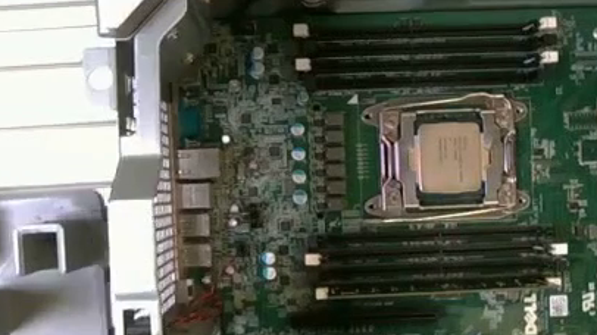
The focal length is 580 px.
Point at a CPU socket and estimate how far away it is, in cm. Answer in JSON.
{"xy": [449, 149], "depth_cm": 35.0}
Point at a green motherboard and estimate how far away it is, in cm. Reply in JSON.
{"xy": [534, 296], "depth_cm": 35.9}
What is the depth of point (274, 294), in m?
0.359
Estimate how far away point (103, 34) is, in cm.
21.7
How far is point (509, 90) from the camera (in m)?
0.356
